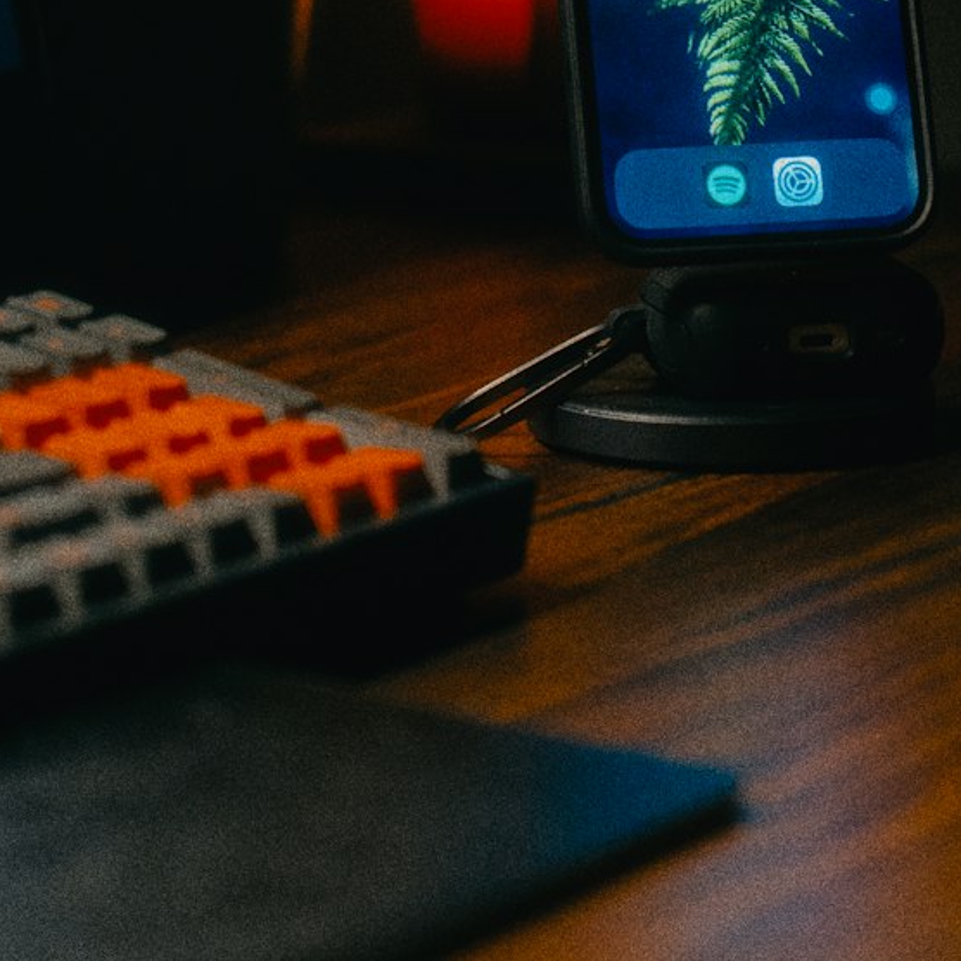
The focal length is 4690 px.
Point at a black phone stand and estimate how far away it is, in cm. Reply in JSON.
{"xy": [764, 369], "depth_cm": 98.0}
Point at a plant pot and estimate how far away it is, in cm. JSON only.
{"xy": [151, 120], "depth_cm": 110.4}
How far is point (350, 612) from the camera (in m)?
0.864
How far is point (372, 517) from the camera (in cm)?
87.0
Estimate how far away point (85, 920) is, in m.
0.754
